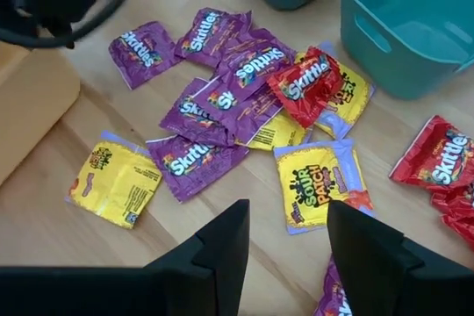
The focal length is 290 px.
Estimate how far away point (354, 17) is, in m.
0.262
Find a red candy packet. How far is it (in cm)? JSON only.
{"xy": [306, 83], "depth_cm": 26.1}
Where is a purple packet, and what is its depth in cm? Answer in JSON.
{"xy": [142, 49], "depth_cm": 33.4}
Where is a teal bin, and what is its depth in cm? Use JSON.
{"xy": [415, 39], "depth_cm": 31.5}
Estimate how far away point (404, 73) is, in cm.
25.6
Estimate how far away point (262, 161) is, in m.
0.282
